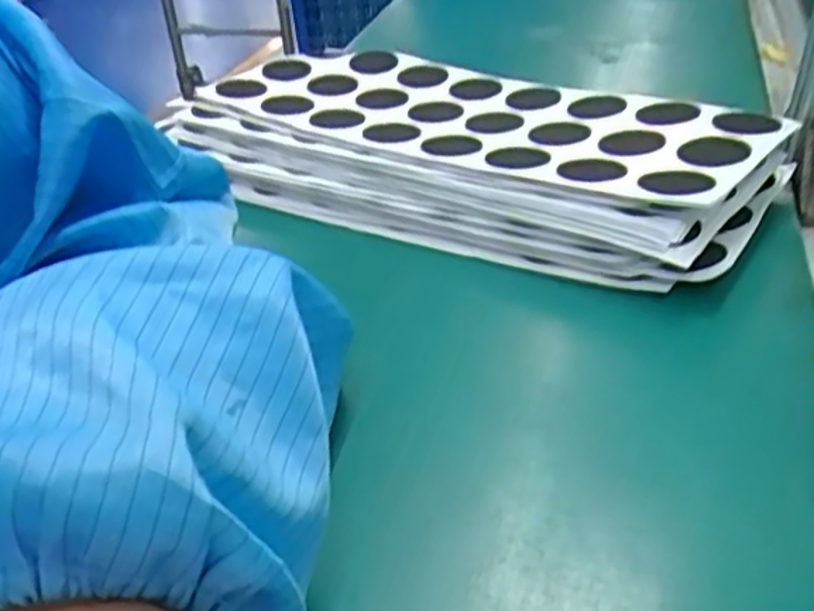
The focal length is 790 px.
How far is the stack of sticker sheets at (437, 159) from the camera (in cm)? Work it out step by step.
Endpoints: (157, 122), (762, 220)
Physical size ≈ 31.6 cm
Size in pixels = √((762 − 157)² + (220 − 122)²) = 613 px
Distance from the camera = focal length × physical size / size in pixels = 790 × 31.6 / 613 = 40.7 cm
